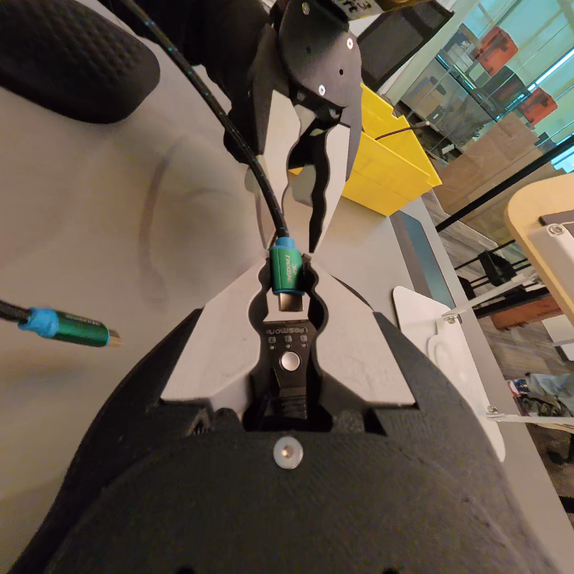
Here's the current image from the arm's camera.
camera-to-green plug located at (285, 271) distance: 5.0 in
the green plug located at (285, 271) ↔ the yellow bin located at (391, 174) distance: 13.7 in
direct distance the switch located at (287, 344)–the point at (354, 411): 5.4 in
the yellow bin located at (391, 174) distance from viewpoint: 15.0 in
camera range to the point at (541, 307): 77.0 in
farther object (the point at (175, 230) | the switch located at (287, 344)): the point at (175, 230)
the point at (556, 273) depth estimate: 9.1 in
